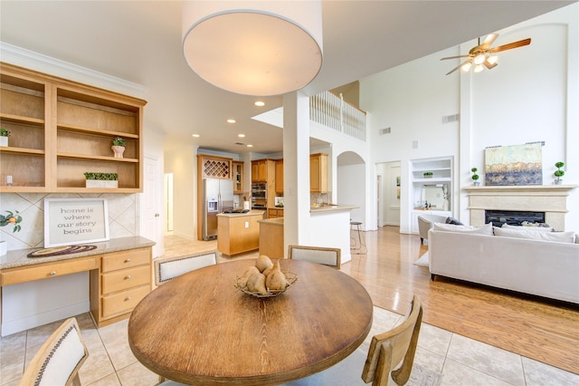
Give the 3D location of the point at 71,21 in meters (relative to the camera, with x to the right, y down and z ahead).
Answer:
(-1.69, -1.33, 1.78)

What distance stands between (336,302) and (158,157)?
497cm

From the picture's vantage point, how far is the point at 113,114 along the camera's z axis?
2723 millimetres

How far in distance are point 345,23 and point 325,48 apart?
351 millimetres

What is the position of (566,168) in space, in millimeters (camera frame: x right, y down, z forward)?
(6395, -574, 5297)

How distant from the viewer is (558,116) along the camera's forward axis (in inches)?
215

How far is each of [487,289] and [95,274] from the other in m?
4.76

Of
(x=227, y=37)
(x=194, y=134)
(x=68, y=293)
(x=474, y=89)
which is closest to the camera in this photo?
(x=227, y=37)

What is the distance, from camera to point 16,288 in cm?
214

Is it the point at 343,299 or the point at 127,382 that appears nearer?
the point at 343,299

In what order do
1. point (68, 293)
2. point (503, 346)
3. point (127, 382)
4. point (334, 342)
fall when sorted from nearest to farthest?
1. point (334, 342)
2. point (127, 382)
3. point (503, 346)
4. point (68, 293)

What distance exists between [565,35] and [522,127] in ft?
7.06

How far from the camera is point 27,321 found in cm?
220

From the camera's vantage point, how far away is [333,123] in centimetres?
623

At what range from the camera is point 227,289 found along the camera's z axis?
1291mm

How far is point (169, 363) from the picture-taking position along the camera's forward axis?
2.40 ft

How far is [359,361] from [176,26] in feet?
8.51

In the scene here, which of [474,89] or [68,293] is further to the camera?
[474,89]

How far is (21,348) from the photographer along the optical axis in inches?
76.6

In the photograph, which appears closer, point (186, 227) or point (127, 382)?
point (127, 382)

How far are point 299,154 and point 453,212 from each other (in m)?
5.94

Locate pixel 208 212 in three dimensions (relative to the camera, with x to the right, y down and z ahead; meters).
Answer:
(-2.20, 0.53, 6.24)

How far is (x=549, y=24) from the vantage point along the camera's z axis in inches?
218
